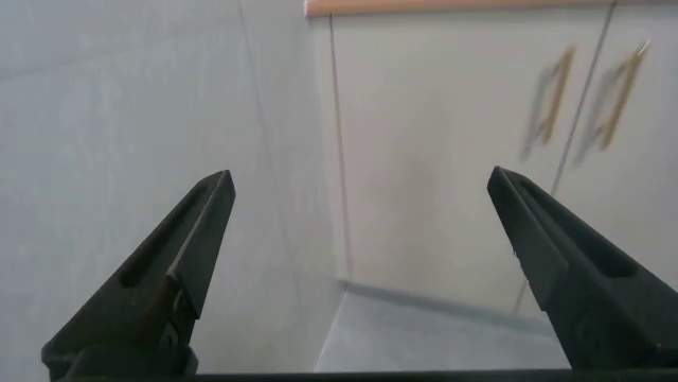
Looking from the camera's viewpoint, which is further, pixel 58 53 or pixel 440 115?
pixel 440 115

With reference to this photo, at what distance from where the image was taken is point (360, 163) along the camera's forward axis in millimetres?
720

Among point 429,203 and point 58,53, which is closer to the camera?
point 58,53

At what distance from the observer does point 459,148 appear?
2.079ft

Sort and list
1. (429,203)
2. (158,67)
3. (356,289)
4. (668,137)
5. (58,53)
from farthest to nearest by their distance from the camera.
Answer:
(356,289) → (429,203) → (668,137) → (158,67) → (58,53)

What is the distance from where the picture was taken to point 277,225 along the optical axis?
0.591 metres

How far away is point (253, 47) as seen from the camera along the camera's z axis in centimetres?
49.1

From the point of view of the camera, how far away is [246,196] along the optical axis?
1.650ft

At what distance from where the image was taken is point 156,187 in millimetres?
355

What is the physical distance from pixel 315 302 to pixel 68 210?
1.949 ft

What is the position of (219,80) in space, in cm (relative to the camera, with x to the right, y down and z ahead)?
(-14.4, -14.4, 43.2)

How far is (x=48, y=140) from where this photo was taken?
10.21 inches

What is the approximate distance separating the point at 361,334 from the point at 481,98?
0.656m

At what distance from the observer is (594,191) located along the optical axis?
0.599m

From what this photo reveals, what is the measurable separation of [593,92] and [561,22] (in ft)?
0.391

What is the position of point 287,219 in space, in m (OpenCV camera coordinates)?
(-0.086, 0.042, 0.623)

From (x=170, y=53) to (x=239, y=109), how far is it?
0.124 metres

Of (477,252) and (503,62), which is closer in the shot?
(503,62)

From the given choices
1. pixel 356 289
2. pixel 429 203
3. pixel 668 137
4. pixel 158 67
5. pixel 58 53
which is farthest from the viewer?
pixel 356 289

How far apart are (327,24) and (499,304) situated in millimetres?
713

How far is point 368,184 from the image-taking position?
2.428 feet

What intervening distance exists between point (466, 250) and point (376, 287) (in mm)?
261

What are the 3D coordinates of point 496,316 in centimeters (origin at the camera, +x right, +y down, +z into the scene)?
(42.4, 31.9, 90.5)
